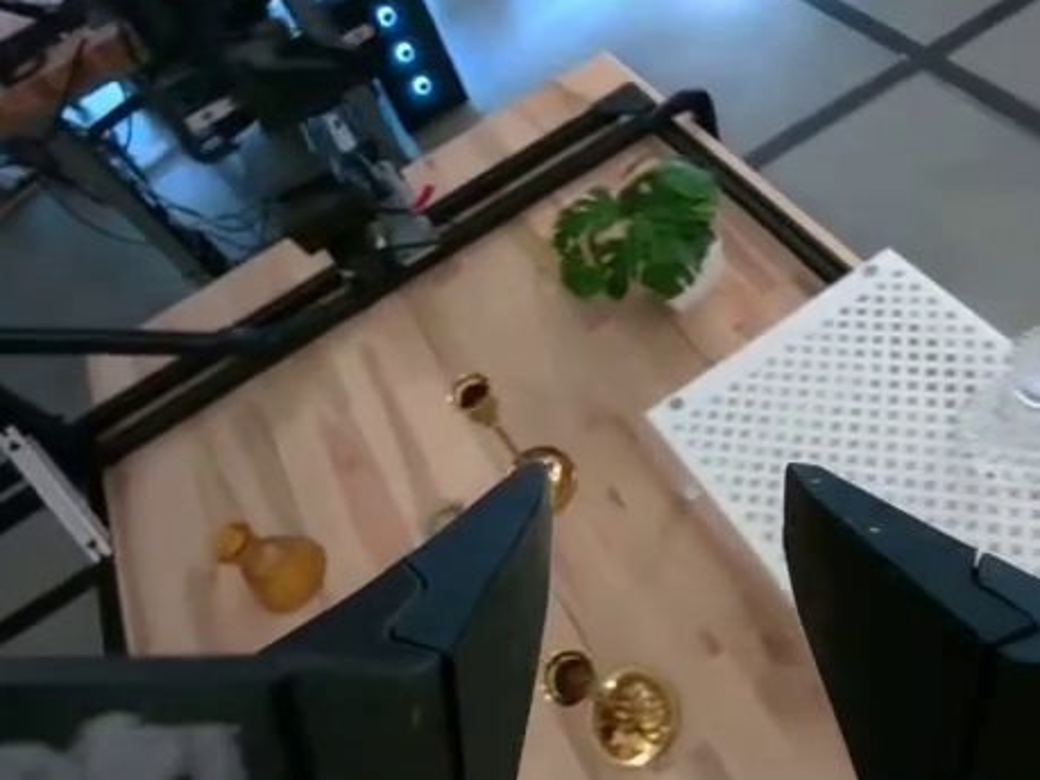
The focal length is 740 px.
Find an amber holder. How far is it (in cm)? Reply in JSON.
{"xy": [279, 567], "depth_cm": 62.7}
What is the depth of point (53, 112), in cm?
140.1
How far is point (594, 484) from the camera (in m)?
0.639
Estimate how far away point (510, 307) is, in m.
0.774
